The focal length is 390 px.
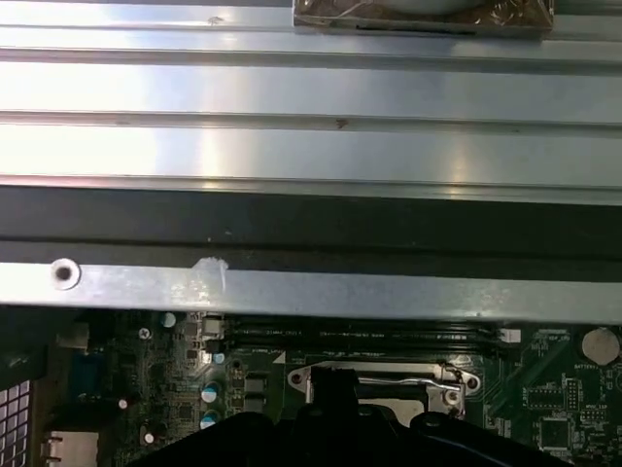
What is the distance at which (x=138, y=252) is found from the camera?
0.061m

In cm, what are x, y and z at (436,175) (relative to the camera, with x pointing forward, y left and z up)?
(24.2, -7.9, 3.9)

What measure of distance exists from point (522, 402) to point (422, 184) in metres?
0.135

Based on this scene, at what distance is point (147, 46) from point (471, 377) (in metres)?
0.276

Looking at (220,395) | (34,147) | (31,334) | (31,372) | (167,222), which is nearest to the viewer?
(167,222)

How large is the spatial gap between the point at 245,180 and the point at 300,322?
0.095 metres

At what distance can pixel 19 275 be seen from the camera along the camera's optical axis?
60 millimetres

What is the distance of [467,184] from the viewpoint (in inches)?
9.48

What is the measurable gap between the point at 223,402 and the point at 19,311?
0.371ft

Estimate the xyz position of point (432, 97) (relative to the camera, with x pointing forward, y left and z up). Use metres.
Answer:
(0.242, -0.077, 0.089)

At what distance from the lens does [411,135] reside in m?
0.243

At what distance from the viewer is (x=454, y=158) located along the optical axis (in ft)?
0.794

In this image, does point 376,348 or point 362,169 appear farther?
point 362,169

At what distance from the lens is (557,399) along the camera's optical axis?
20.7 cm

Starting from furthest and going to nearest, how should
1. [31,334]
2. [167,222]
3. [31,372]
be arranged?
[31,372], [31,334], [167,222]

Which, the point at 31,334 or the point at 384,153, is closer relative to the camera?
the point at 31,334

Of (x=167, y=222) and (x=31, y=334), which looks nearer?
(x=167, y=222)

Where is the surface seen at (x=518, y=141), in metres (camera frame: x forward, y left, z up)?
(0.242, -0.132, 0.061)

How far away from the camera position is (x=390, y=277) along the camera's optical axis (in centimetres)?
6.1

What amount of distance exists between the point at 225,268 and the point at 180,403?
0.178 metres

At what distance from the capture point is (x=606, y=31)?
0.800 ft

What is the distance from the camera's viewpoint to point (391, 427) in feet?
0.351
